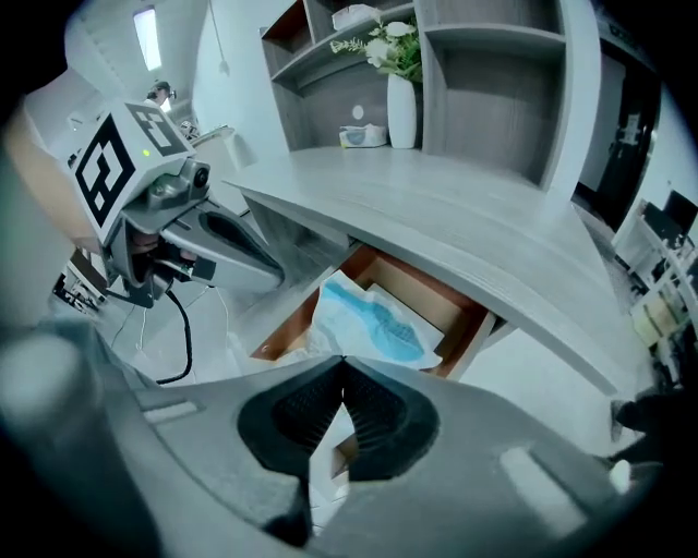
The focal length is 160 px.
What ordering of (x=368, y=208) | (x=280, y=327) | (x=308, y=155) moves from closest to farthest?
(x=368, y=208) → (x=280, y=327) → (x=308, y=155)

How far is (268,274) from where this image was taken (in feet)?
0.430

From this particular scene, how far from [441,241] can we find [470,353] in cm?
11.2

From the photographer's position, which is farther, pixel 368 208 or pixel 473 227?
pixel 368 208

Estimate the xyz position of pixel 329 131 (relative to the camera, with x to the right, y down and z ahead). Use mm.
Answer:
(-69, -599, 543)

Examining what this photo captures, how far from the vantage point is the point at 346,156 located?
0.338 metres

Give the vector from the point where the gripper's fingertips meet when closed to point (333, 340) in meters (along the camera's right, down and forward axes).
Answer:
(-0.003, -0.005, 0.015)

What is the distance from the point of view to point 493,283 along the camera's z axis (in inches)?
2.94

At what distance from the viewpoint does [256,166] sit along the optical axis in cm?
53.3

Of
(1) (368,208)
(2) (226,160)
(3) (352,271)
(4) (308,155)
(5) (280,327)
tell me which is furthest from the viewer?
(2) (226,160)

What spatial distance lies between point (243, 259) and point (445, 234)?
15.2cm

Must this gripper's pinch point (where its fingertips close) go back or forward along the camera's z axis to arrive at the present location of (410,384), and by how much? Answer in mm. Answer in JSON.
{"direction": "back", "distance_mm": 42}

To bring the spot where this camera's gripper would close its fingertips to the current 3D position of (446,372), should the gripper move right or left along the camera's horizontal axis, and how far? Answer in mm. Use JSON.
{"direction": "right", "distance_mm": 106}

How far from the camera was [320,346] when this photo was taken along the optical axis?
0.124 meters

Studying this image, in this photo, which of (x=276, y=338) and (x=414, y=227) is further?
(x=276, y=338)

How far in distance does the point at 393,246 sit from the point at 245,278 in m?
0.114

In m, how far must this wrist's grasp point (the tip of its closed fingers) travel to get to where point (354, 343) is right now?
0.017

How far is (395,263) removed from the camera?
0.249 m

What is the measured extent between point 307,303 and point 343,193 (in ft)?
0.471

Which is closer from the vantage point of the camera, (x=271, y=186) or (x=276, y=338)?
(x=276, y=338)

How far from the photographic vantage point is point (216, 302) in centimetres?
95.5

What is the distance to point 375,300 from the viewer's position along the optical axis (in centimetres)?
12.3

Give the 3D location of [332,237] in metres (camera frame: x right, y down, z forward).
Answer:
(-0.023, -0.064, 0.255)

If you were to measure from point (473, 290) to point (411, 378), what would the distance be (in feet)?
0.190

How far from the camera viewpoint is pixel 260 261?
13.3cm

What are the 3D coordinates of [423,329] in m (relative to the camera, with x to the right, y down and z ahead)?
(0.095, 0.065, 0.189)

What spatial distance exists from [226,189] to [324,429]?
1.713 m
